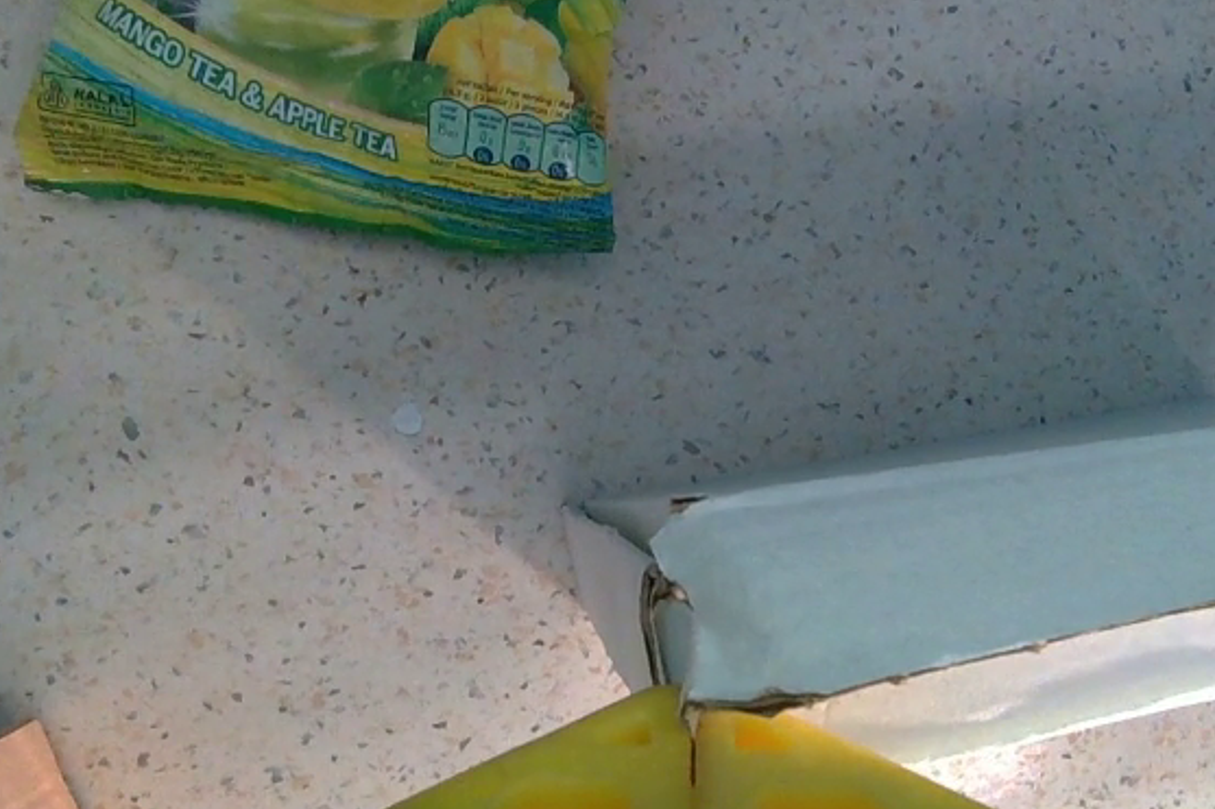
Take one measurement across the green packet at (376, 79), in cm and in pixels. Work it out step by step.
True span ≈ 12.5 cm
Endpoints: (35, 79), (607, 79)
Apparent span = 607 - 35 = 572 px
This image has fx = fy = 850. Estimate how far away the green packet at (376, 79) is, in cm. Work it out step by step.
Depth = focal length * true span / apparent span = 850 * 12.5 / 572 = 18.6 cm
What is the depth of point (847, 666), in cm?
8.9
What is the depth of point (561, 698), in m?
0.216
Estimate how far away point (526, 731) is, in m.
0.214
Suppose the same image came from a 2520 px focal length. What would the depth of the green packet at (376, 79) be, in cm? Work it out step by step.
Depth = focal length * true span / apparent span = 2520 * 12.5 / 572 = 55.1 cm
